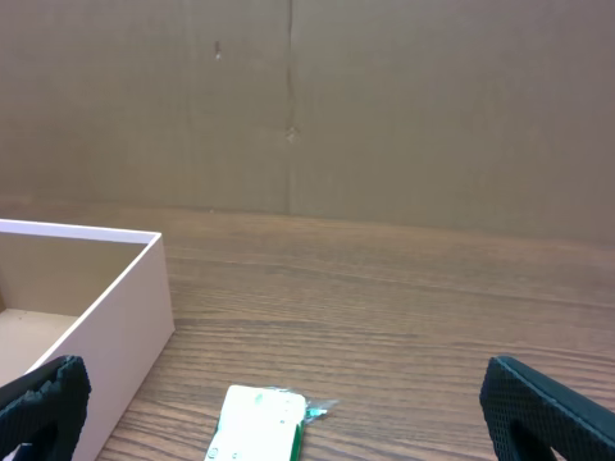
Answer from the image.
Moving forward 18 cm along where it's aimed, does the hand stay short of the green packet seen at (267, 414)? No
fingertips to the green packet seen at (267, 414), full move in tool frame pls Left: 0.9 cm, down: 16.0 cm, forward: 13.2 cm
